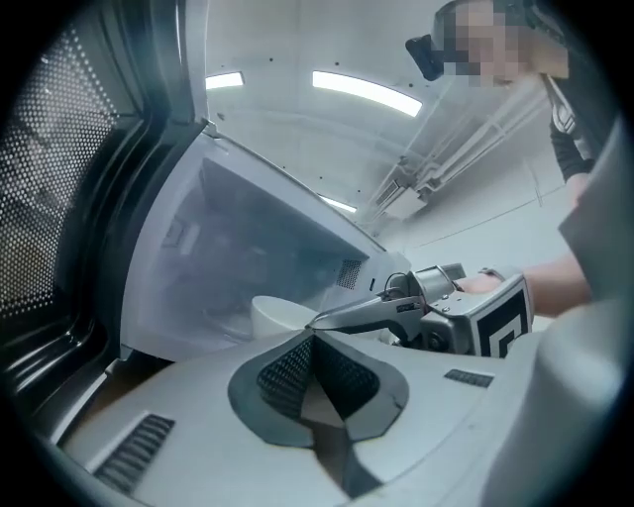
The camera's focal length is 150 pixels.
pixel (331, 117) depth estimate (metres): 1.896
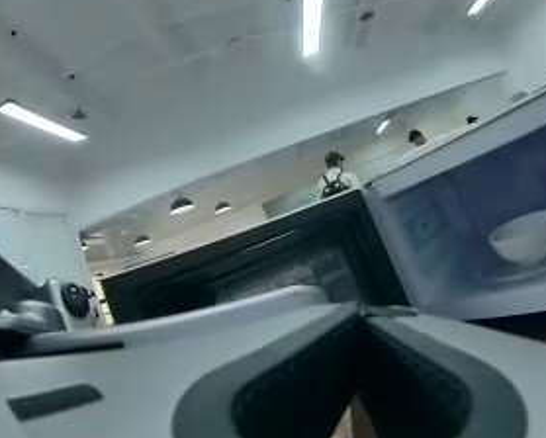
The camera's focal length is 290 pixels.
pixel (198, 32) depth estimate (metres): 3.182
